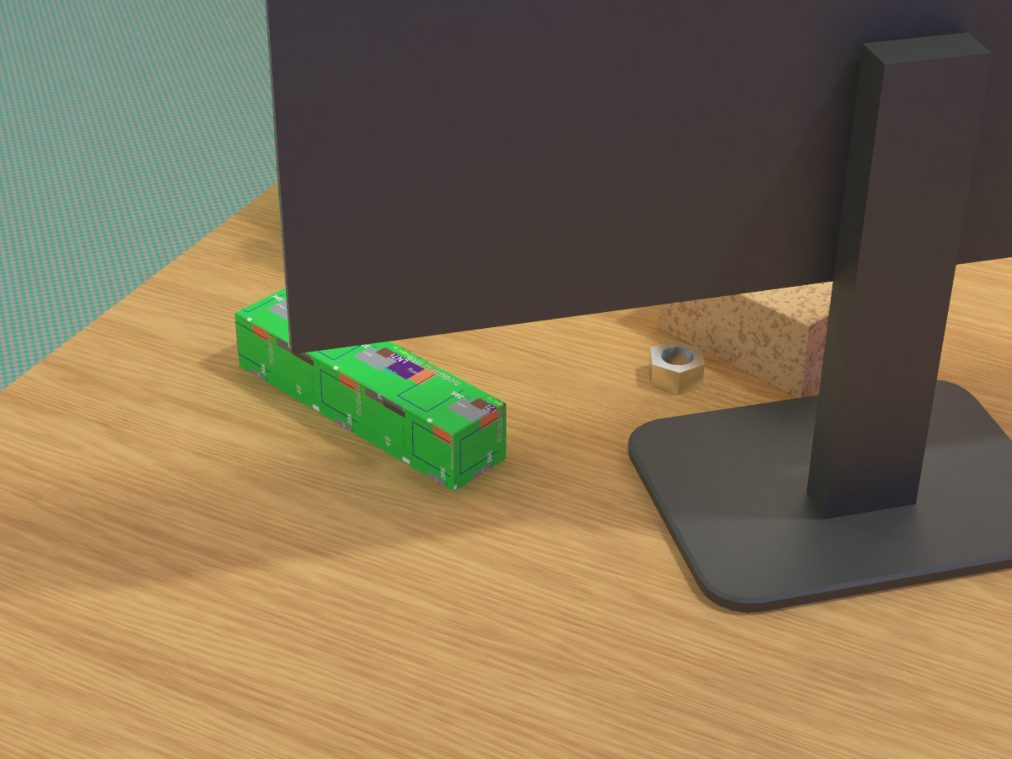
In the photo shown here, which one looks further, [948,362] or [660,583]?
[948,362]

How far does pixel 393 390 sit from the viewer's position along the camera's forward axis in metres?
1.042

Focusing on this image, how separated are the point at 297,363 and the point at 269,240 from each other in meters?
0.205

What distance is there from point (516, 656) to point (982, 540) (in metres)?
0.266

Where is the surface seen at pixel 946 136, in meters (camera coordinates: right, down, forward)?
(0.213, -0.118, 0.875)

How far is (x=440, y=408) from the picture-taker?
1027 millimetres

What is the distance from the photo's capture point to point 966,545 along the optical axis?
0.977 metres

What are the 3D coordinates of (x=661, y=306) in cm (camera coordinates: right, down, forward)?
(10.0, -4.7, 116.4)

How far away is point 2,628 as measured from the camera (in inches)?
36.65

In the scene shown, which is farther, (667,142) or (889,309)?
(889,309)

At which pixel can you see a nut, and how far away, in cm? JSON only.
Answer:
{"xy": [676, 367], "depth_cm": 110.6}

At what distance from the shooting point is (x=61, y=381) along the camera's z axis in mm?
1119

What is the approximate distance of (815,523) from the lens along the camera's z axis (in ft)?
3.254

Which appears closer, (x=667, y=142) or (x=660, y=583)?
(x=667, y=142)

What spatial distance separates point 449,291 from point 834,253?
0.203 meters

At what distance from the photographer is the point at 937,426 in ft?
3.506

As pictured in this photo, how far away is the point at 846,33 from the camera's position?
860mm

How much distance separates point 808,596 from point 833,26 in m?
0.295
